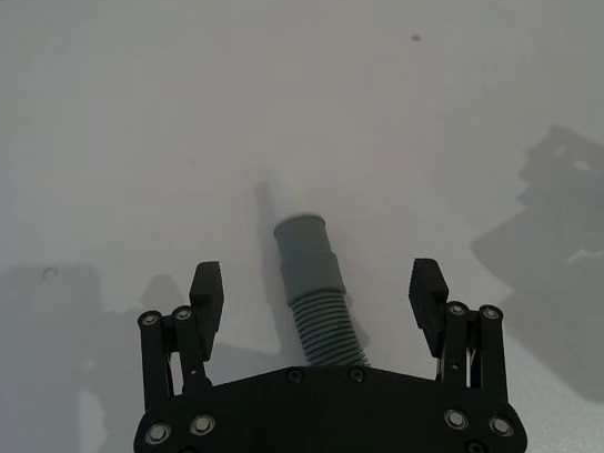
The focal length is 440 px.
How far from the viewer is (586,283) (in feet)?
0.697

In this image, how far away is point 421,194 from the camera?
0.234 metres

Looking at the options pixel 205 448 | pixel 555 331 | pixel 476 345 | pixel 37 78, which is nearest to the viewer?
pixel 205 448

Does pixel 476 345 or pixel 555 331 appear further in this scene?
pixel 555 331

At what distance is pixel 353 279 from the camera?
21.4 cm

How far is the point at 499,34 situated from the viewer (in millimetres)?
284

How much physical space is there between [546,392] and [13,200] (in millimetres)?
272

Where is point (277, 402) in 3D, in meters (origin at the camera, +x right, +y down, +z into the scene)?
(-0.006, 0.042, 0.105)

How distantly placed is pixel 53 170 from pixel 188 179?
0.070 m

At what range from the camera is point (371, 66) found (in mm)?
270

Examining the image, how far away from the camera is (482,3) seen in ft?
0.970

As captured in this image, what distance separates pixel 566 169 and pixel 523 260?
0.210ft

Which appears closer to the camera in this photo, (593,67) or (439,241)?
(439,241)

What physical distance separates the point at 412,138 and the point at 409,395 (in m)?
0.172

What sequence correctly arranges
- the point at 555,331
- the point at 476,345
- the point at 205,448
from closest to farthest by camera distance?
the point at 205,448 < the point at 476,345 < the point at 555,331

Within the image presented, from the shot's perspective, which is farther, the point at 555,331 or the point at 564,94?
the point at 564,94

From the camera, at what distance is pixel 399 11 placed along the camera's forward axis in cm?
29.1

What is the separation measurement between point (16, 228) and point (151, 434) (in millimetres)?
163

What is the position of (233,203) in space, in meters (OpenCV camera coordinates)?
(-0.036, -0.012, 0.228)

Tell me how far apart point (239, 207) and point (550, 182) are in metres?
0.169

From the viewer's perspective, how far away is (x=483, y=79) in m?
0.268

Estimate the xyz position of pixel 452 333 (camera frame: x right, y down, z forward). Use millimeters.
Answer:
(49, 35, 141)

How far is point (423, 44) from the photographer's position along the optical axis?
0.278 metres
